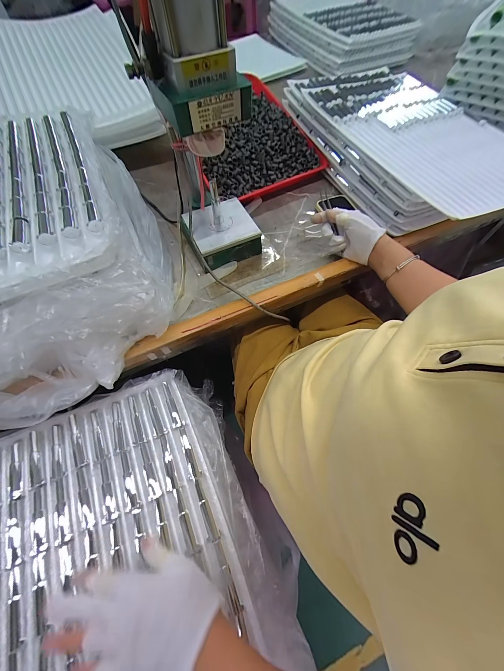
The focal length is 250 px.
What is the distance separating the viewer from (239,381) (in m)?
0.49

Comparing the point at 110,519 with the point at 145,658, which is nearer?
the point at 145,658

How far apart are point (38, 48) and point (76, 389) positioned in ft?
2.95

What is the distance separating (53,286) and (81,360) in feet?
0.33

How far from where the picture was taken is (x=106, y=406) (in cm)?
41.5

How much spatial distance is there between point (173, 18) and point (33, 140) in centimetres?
35.7

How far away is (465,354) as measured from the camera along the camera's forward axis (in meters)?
0.16

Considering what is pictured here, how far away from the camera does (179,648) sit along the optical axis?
0.25 m

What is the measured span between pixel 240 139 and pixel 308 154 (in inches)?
6.45

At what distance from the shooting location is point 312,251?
1.683 ft

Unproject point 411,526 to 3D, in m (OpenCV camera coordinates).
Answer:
(0.077, 0.092, 0.122)

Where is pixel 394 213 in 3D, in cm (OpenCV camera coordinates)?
(28.1, -24.0, 49.7)

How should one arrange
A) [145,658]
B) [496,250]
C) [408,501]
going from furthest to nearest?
[496,250] → [145,658] → [408,501]

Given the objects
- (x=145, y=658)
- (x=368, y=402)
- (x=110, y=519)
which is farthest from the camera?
(x=110, y=519)

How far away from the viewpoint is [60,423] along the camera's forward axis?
1.309 ft

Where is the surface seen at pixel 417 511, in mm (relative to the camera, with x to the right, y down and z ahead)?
(80, 86, 123)

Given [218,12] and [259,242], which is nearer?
[218,12]

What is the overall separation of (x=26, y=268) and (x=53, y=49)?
787 millimetres

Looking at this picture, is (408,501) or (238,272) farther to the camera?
(238,272)

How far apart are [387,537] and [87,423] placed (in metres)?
0.43

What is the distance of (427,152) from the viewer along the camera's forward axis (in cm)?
52.2

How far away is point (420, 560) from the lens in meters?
0.11

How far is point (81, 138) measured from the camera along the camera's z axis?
436mm
